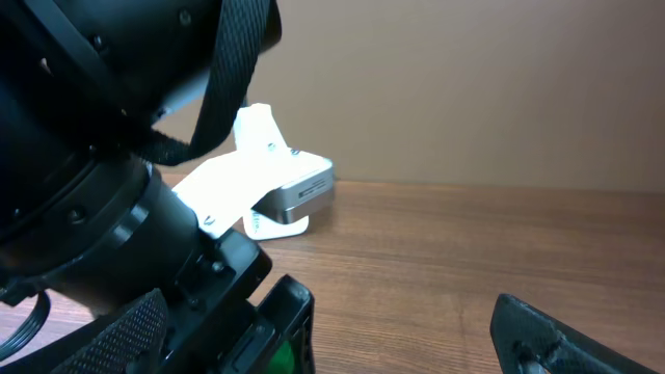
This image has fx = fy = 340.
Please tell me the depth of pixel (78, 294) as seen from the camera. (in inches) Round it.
roughly 4in

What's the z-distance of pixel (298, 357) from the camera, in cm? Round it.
roughly 17cm

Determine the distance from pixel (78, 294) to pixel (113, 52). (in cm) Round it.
roughly 8cm

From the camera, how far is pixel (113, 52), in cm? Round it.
roughly 9cm

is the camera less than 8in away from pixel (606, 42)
no

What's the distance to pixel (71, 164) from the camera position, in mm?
roughly 101mm

